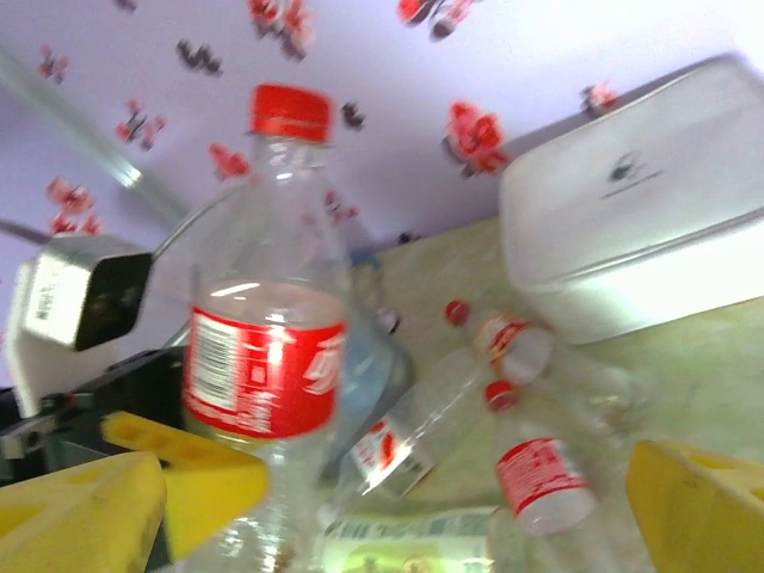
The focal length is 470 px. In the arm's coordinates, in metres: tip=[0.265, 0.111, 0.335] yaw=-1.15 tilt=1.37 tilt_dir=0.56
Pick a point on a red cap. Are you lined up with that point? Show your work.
Red cap: at (293, 112)
Going straight down, the gripper lands: below the image
Offset right in the image ≈ -0.010 m
Offset up in the image ≈ 0.118 m
Image right, in the arm's axes = (cos(yaw), sin(yaw)) = (cos(-1.15), sin(-1.15)) = (0.408, -0.913)
Image up, in the arm's axes = (-sin(yaw), cos(yaw)) = (0.913, 0.408)
Move = offset right * image right + offset up * image up = -0.010 * (0.408, -0.913) + 0.118 * (0.913, 0.408) = (0.104, 0.057) m
New position = tip + move = (0.265, 0.111) + (0.104, 0.057) = (0.369, 0.168) m
Distance to move = sqrt(0.104^2 + 0.057^2) = 0.119 m
Lined up (within 0.02 m)? 0.119 >= 0.02, so no
